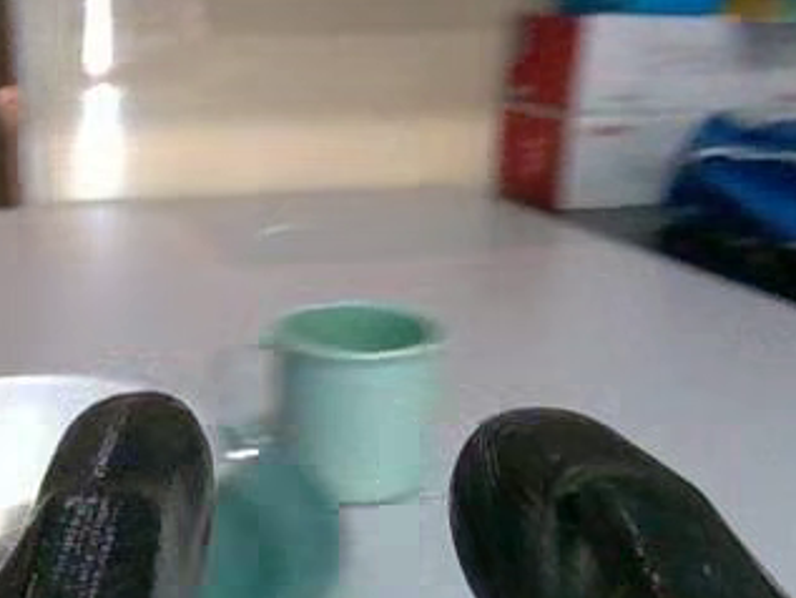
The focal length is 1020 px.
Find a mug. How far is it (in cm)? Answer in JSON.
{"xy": [355, 360], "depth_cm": 42.8}
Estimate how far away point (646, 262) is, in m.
0.875
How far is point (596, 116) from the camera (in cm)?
105.8
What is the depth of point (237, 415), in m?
0.541
